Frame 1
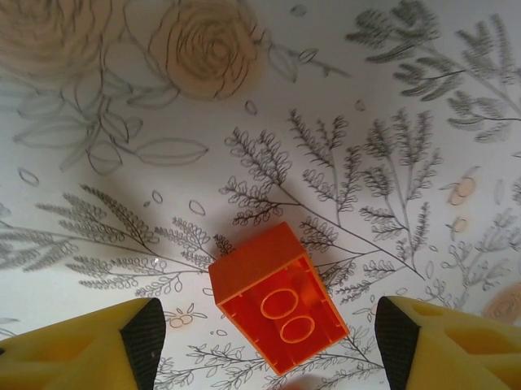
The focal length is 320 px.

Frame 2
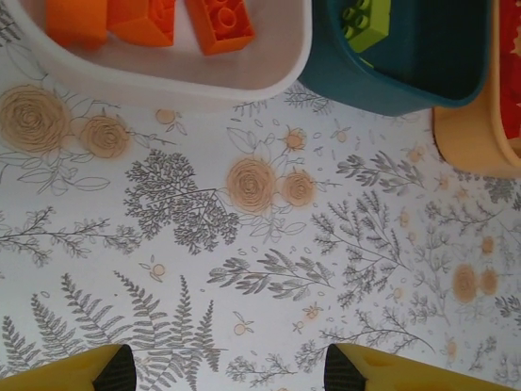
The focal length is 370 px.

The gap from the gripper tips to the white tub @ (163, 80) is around 0.137m.
